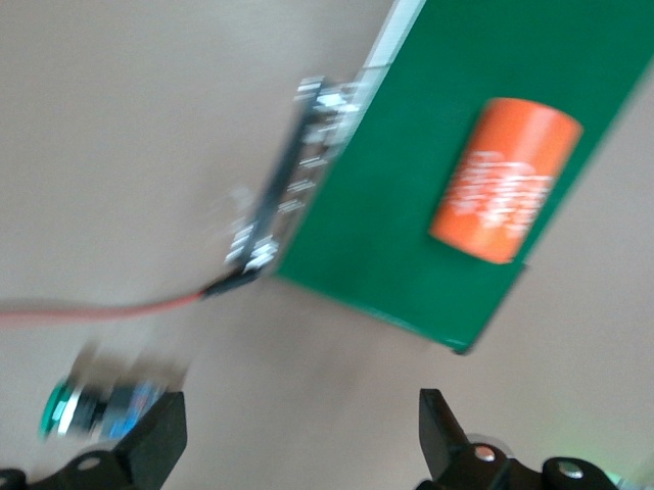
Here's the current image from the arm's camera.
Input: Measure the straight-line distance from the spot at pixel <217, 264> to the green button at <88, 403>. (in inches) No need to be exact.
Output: ~5 in
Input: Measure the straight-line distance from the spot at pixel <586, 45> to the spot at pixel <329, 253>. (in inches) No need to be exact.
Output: ~7 in
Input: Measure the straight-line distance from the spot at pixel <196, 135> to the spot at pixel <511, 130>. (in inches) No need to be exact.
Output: ~8 in
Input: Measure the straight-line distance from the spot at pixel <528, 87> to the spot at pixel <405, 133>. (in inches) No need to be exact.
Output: ~3 in
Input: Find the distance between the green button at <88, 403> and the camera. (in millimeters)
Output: ~292 mm
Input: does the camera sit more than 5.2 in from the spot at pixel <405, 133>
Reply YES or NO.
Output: YES
